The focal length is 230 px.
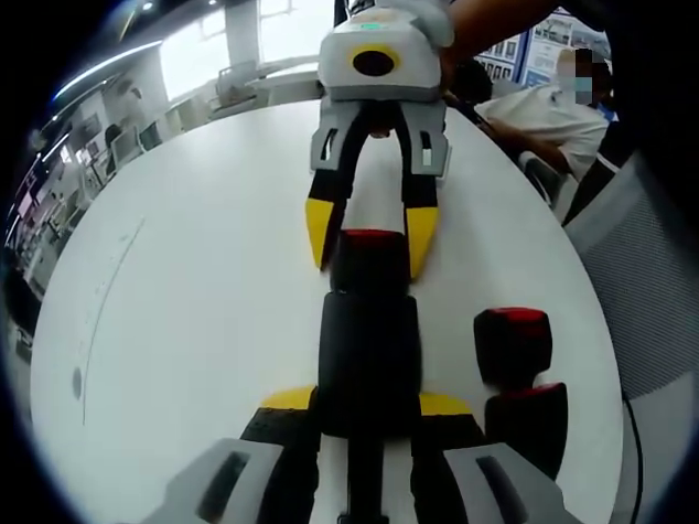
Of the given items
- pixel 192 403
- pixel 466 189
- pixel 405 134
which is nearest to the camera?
pixel 192 403

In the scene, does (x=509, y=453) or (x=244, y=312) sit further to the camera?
(x=244, y=312)

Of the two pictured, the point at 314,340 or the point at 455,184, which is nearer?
the point at 314,340

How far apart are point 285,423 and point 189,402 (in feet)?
0.321

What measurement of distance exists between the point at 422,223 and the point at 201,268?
0.182m

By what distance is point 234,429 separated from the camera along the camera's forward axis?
101 mm

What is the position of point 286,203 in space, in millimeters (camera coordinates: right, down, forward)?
(-62, -58, 221)

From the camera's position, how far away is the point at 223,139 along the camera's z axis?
37.7 cm

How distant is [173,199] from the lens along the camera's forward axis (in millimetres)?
256

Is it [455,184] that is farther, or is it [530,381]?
[455,184]

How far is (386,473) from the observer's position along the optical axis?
3.41 inches

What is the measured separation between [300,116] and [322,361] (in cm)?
47.7

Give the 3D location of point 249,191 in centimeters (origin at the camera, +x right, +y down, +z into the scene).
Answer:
(-11.2, -8.1, 24.1)

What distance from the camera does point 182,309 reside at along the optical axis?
152 mm

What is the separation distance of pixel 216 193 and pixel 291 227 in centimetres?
13.4

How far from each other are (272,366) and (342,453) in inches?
2.60

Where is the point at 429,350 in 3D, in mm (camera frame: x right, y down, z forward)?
(49, 54, 131)

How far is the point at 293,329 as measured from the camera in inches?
5.63

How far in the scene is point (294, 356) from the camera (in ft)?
0.432

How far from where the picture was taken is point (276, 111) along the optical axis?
463 millimetres

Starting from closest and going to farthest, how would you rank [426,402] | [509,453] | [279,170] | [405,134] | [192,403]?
1. [509,453]
2. [426,402]
3. [192,403]
4. [405,134]
5. [279,170]

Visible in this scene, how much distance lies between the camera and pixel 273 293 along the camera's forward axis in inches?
6.28

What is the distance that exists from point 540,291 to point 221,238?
0.959 ft
